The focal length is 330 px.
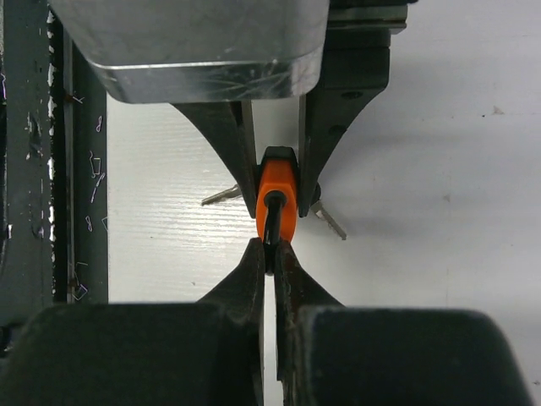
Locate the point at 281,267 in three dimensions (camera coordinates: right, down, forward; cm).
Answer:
(0.3, 2.0, 10.7)

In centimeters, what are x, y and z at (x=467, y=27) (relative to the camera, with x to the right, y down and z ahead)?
(12.1, -11.2, 20.4)

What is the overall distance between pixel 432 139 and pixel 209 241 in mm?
163

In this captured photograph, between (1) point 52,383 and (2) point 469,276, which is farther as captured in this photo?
(2) point 469,276

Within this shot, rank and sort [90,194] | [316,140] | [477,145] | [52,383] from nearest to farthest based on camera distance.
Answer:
[52,383] < [316,140] < [477,145] < [90,194]

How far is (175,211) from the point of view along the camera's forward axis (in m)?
0.237

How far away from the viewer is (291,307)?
75 millimetres

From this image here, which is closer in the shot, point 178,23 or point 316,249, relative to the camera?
point 178,23

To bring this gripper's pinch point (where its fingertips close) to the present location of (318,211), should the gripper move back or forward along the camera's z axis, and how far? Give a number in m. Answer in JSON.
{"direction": "forward", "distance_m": 0.072}

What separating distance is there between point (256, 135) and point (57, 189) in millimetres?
161

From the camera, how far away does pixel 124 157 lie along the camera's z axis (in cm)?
24.2

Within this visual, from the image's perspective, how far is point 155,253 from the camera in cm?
24.0

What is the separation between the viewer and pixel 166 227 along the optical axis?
0.782ft

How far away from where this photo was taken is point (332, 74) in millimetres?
100

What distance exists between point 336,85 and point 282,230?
81 millimetres

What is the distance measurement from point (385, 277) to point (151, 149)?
0.185 metres

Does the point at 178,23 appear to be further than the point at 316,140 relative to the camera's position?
No

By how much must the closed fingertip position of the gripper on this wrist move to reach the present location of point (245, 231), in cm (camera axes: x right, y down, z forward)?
(-1.9, -0.2, 8.0)

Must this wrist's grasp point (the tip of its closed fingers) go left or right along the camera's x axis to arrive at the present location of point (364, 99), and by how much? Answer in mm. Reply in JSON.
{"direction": "right", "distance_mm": 31}

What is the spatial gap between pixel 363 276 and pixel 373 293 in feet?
0.042

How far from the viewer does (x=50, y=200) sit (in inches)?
9.85

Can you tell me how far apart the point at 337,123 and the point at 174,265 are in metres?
0.162

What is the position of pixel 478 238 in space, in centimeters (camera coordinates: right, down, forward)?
(13.0, 2.0, 20.8)

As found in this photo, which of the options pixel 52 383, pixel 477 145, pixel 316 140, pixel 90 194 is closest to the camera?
pixel 52 383

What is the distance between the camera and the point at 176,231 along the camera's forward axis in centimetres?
23.7

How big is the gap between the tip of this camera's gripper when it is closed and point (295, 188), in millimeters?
38

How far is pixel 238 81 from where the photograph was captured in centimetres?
5.8
